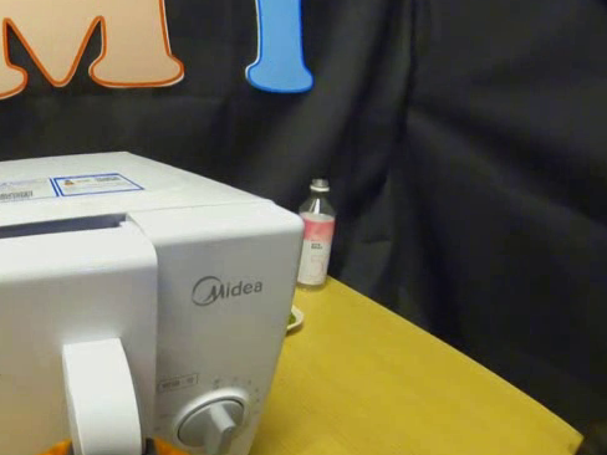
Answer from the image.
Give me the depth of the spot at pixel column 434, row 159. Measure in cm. 85.9
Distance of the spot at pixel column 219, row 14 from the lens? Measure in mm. 537
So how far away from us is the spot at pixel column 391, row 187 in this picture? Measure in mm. 915
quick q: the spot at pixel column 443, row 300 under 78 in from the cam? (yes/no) yes
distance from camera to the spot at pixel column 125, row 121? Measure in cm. 49.0
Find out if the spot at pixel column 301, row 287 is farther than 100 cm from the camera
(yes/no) no
